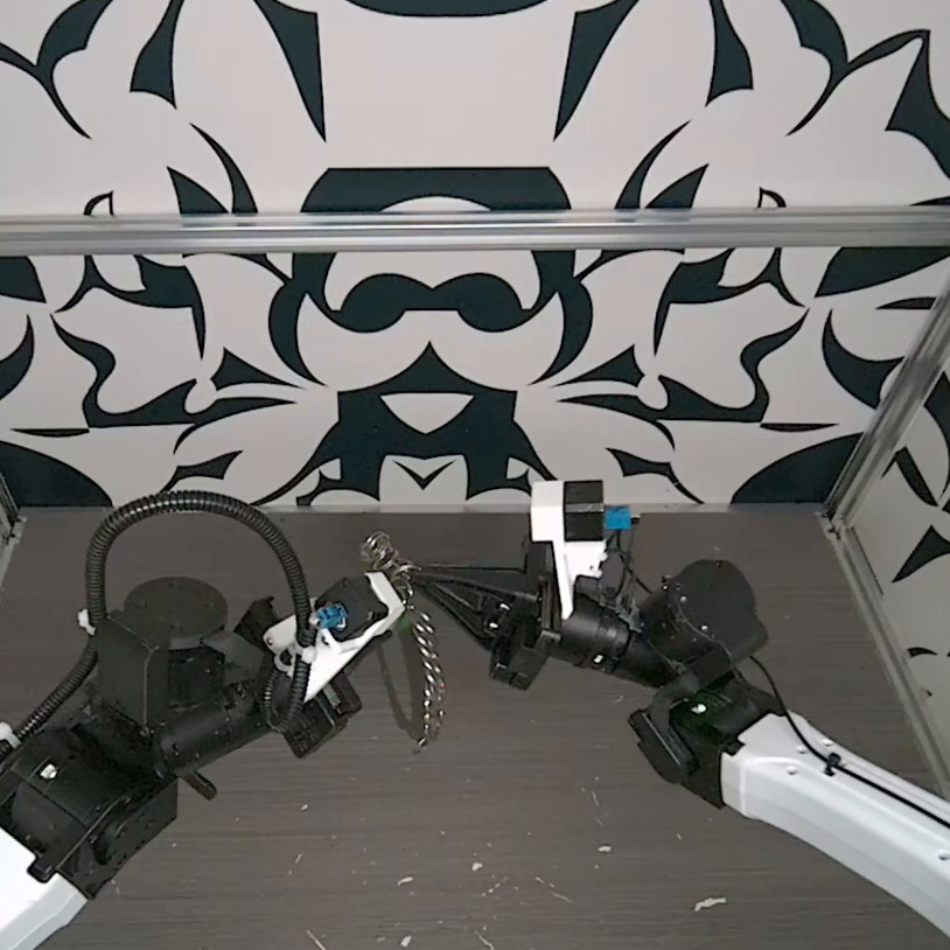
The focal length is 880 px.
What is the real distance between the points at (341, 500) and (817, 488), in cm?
67.2
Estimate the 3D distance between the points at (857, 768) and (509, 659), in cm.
22.4
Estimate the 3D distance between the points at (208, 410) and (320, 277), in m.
0.240
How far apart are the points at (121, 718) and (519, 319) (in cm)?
75.6
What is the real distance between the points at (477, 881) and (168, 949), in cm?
31.3
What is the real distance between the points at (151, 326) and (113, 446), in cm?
20.2
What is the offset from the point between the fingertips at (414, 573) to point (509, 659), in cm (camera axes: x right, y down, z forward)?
6.6, 6.1, -1.1
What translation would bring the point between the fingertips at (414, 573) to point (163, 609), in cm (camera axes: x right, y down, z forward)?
-14.3, 2.4, -14.1
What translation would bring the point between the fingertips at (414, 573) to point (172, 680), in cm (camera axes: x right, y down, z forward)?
-13.8, 6.3, -14.3
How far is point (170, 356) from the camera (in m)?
1.084
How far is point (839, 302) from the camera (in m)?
1.035
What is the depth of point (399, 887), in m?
0.900
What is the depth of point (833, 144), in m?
0.894
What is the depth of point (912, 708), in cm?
109.0
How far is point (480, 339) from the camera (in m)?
1.070
